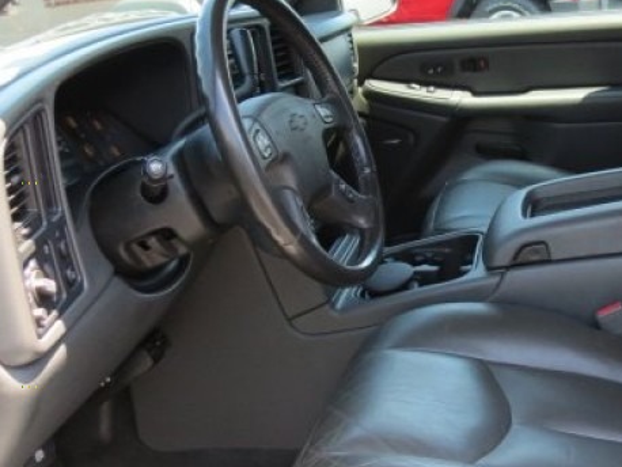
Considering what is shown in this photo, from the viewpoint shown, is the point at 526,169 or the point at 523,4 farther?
the point at 523,4

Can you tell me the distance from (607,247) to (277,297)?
68 cm

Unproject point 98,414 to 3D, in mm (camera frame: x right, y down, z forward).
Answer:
(-424, 367, 2143)

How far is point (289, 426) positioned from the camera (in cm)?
219

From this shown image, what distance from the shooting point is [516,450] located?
145 cm

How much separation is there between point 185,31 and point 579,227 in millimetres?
870

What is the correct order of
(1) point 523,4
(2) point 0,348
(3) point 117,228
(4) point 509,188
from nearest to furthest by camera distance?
(2) point 0,348, (3) point 117,228, (4) point 509,188, (1) point 523,4

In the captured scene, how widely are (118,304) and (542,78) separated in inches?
87.5

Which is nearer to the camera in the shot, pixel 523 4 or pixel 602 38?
pixel 602 38

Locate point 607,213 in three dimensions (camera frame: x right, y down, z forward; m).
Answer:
(0.61, -0.04, 2.05)

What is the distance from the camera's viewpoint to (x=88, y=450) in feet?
7.10

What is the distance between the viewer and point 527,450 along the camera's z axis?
56.9 inches

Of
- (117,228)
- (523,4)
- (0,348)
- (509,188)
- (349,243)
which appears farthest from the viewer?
(523,4)

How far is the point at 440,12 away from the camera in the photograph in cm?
612

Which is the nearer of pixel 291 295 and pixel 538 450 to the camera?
pixel 538 450

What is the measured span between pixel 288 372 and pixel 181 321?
24 cm

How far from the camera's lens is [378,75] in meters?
3.59

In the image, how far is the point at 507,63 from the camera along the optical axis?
3464 mm

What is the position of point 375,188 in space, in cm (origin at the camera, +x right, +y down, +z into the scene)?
(13, -9, 200)

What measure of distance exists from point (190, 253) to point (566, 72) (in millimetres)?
2042

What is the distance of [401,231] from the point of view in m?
3.33

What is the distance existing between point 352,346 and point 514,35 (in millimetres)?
1727

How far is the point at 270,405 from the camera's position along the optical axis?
7.17ft
